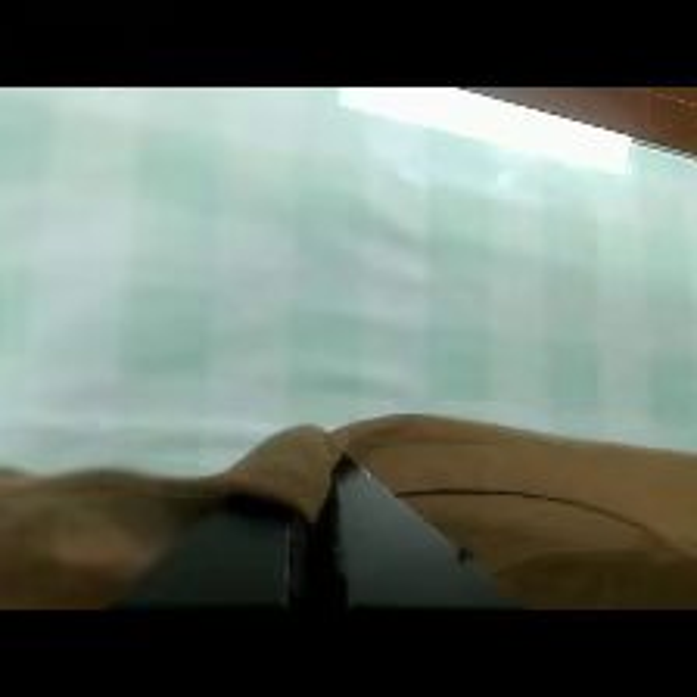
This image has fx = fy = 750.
- When you look at this picture and think about how far things are from the camera, which would you say is nearer, the spot at (160, 415) or the spot at (577, 381)?
- The spot at (160, 415)
- Measure the straight-line distance from the spot at (57, 119) to the spot at (368, 399).
- About 19.6 cm
- Tell me the distance from the viewpoint to the spot at (166, 138).
- About 35.5 cm
